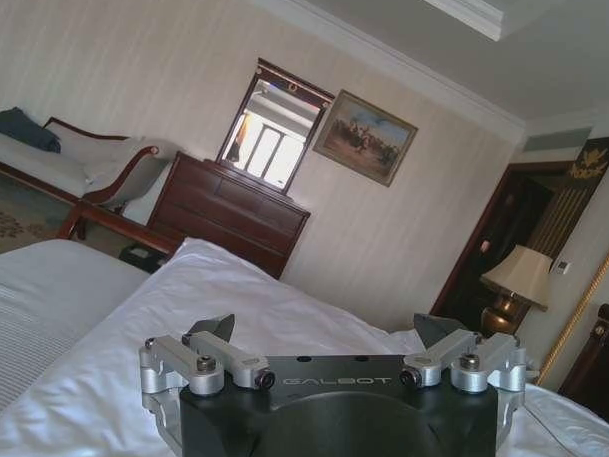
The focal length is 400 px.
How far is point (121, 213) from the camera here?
11.054 feet

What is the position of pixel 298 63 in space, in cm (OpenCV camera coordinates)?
(-5.1, -139.8, 333.3)

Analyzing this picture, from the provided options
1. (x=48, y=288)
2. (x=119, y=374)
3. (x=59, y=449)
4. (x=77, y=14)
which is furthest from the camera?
(x=77, y=14)

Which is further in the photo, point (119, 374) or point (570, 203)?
point (570, 203)

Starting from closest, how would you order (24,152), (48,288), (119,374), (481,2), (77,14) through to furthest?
(119,374) → (48,288) → (481,2) → (24,152) → (77,14)

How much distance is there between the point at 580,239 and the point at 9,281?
286.0 cm

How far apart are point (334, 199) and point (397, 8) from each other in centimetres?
154.2

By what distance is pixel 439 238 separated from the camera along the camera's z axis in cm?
363.2

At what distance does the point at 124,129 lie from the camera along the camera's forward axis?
329.9 centimetres

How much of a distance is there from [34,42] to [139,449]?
146.60 inches

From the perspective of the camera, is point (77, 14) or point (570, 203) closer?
point (570, 203)

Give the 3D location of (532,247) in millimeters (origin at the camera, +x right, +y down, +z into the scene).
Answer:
(1611, 134, 2770)

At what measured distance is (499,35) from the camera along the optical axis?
98.95 inches

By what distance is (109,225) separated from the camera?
162.0cm

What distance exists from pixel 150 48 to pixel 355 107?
5.813 feet

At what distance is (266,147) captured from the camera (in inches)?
133.01

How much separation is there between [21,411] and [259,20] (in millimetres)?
3376

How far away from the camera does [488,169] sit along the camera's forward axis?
3.572 meters

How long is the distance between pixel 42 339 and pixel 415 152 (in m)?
3.190

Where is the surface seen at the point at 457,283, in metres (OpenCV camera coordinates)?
(1.378, 0.495, 3.541)

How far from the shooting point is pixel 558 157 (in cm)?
296.7

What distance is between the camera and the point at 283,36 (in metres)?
3.293

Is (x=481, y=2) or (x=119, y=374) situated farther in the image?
(x=481, y=2)
